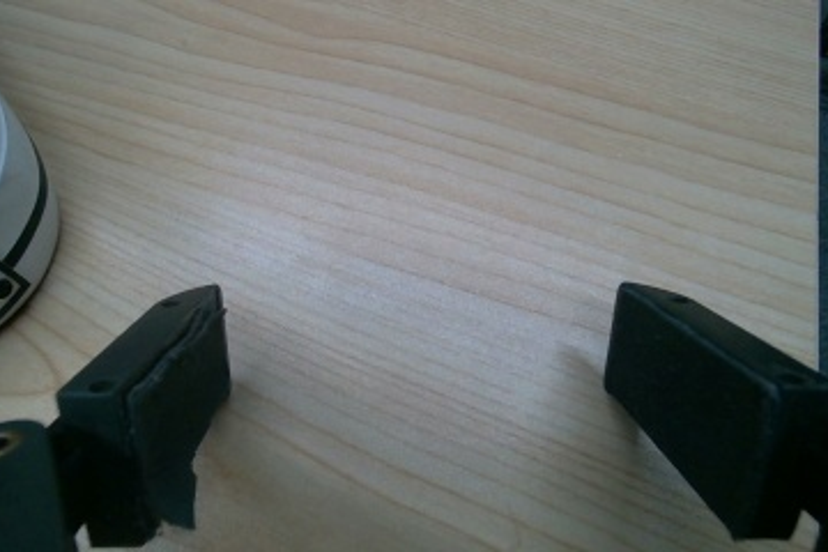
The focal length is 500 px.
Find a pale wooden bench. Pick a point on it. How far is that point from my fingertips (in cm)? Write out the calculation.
Where the fingertips would meet: pixel (415, 314), depth ~ 11.2 cm
Pale wooden bench: pixel (442, 173), depth ~ 13.2 cm
Ahead = object depth - fingertip depth = 13.2 - 11.2 = 2.0 cm
Right of the fingertips ~ 0.9 cm
Down from the fingertips ~ -3.6 cm
Total distance = sqrt(ahead**2 + right**2 + down**2) = sqrt(2.0**2 + 0.9**2 + (-3.6)**2) = 4.2 cm
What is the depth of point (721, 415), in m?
0.066
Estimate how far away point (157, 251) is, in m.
0.119
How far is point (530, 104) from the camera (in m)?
0.146
